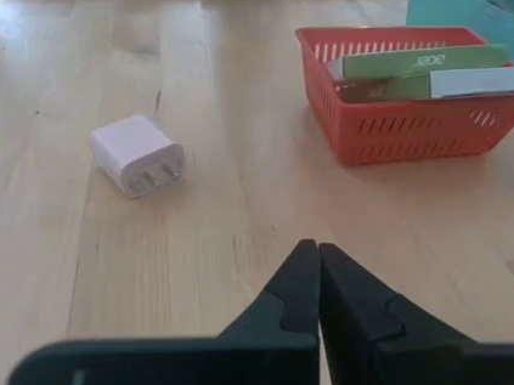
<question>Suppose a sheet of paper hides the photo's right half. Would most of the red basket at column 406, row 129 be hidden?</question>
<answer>yes</answer>
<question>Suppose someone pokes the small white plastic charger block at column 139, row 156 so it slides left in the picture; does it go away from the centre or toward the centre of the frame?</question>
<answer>away from the centre</answer>
